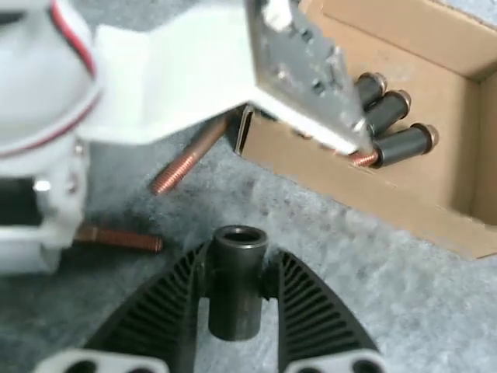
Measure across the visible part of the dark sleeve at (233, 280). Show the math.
Real span ≈ 3.8 cm
Edges: (227, 340), (240, 225)
Apparent span = √((240 - 227)² + (340 - 225)²) = 116 px
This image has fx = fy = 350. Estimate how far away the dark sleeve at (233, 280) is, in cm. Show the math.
Distance from the camera = focal length · real span / apparent span = 350 · 3.8 / 116 = 11.5 cm
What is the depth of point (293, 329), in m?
0.086
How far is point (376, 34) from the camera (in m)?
0.269
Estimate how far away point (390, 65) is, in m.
0.261
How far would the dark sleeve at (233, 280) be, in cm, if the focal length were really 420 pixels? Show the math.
Distance from the camera = focal length · real span / apparent span = 420 · 3.8 / 116 = 13.8 cm
